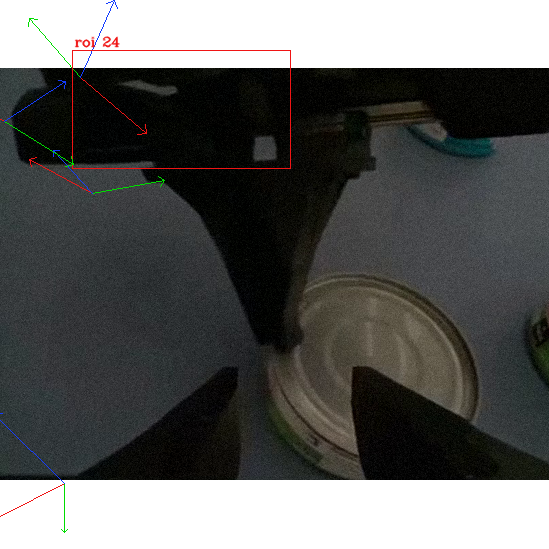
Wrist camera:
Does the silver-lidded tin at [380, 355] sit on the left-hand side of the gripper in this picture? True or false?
false
